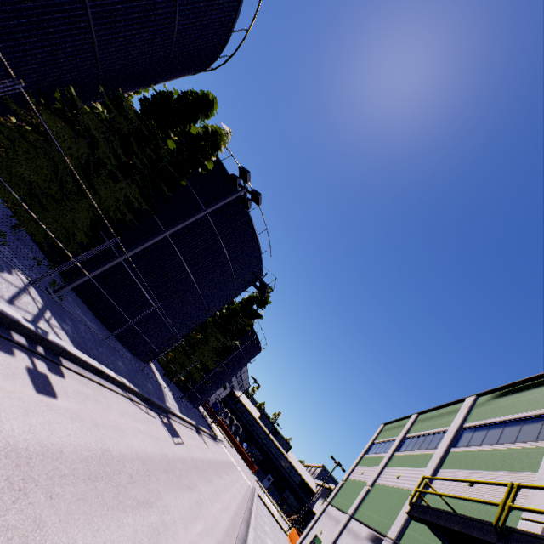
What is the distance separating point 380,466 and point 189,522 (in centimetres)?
2024

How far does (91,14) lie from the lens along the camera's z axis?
8.37 m

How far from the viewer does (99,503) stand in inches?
191

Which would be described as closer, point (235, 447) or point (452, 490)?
point (452, 490)

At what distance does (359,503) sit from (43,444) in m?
24.1

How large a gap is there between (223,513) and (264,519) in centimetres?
1834

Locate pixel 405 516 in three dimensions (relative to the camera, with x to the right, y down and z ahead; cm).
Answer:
(704, 1286, 1431)

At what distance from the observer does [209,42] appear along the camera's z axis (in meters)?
12.3

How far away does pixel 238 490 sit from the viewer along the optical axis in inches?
868

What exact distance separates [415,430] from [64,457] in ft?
83.9

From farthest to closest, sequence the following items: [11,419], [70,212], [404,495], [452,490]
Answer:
[404,495] > [452,490] > [70,212] > [11,419]

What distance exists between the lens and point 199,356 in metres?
30.5

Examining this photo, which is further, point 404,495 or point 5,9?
point 404,495

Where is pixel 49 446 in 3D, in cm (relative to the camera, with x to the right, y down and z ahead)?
(-382, 300, 468)

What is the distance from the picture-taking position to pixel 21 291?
331 inches

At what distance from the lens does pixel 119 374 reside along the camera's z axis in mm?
12875

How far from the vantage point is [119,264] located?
16391mm

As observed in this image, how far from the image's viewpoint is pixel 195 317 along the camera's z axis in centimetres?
2208

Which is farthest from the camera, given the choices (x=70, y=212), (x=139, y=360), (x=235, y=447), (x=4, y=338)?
(x=235, y=447)

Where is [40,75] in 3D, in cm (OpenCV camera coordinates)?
(-776, -660, 912)

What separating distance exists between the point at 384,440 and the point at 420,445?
8350 millimetres

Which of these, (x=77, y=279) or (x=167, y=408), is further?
(x=167, y=408)

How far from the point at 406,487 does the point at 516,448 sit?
8.08 metres
